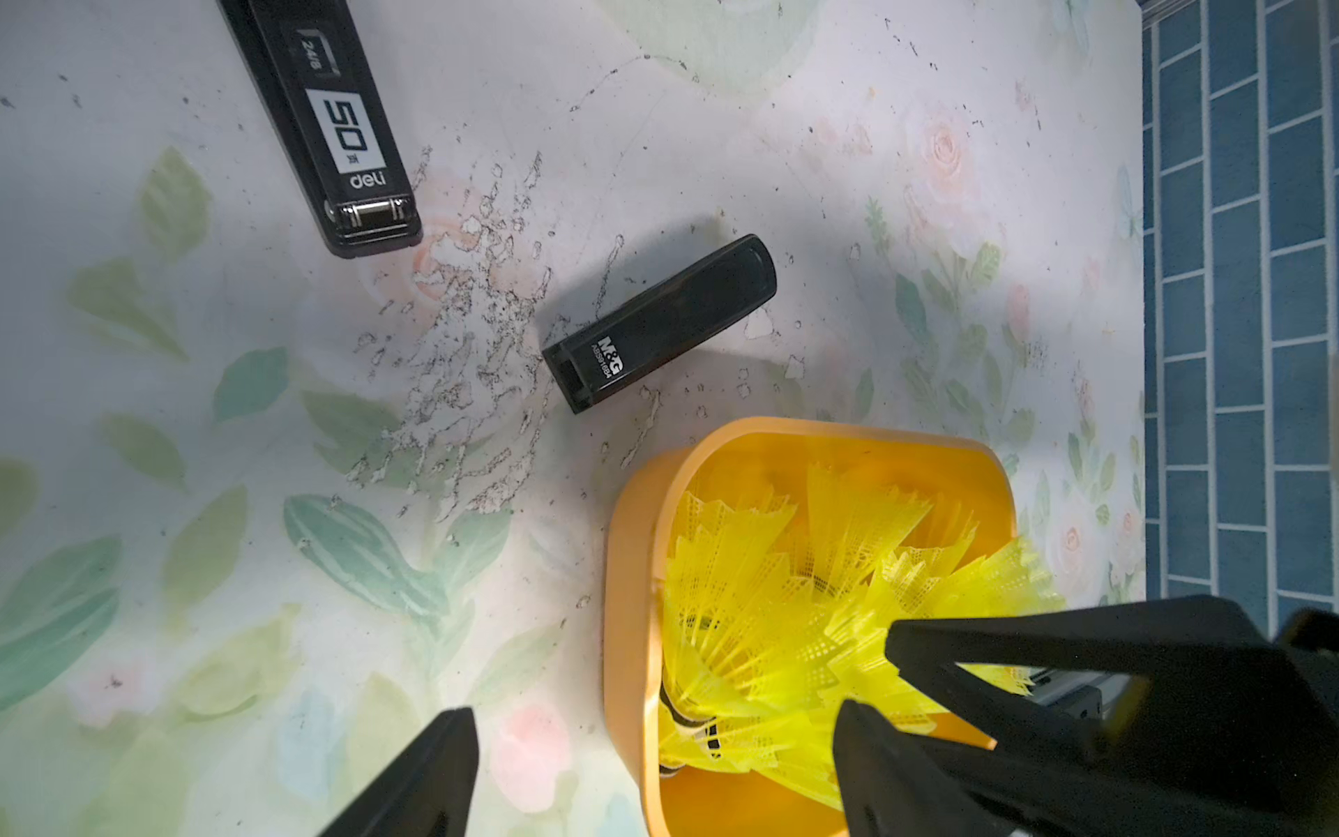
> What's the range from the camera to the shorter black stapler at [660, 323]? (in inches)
7.3 inches
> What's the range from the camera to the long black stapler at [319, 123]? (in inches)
5.3 inches
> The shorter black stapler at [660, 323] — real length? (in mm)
107 millimetres
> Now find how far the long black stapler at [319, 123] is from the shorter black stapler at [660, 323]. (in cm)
11.9 centimetres
